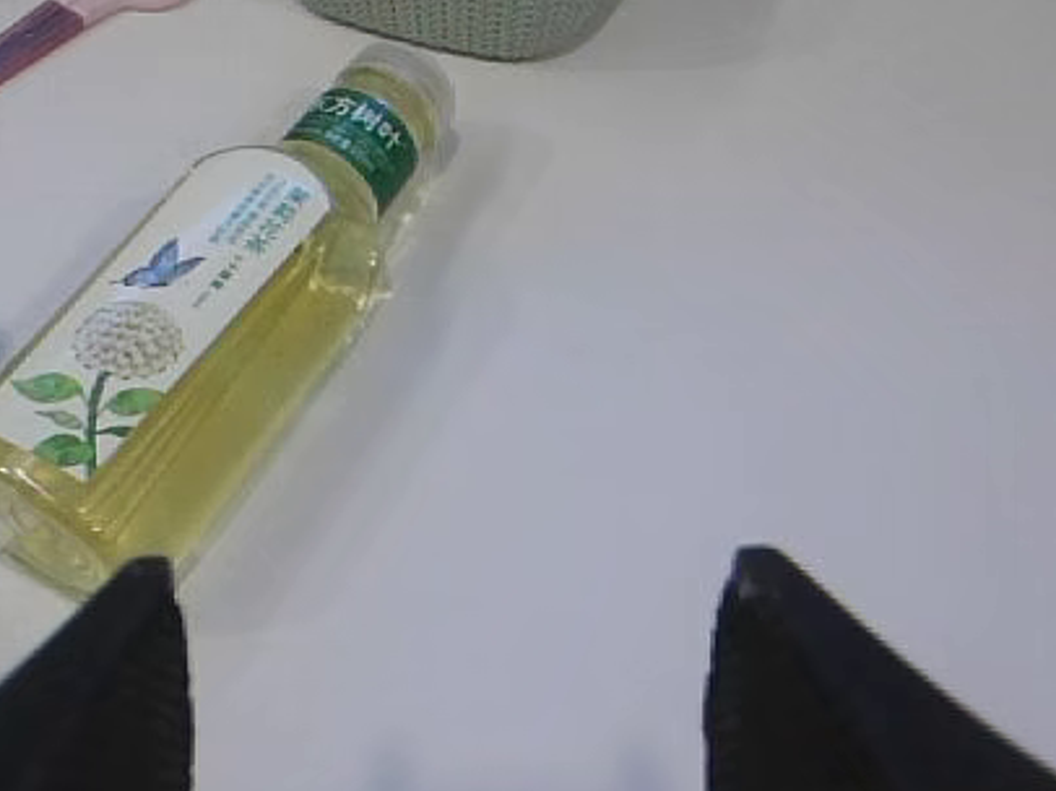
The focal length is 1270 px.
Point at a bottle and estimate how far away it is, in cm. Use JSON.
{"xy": [204, 334], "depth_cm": 33.8}
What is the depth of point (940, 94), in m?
0.492
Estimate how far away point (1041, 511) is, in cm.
38.2
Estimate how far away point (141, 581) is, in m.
0.110
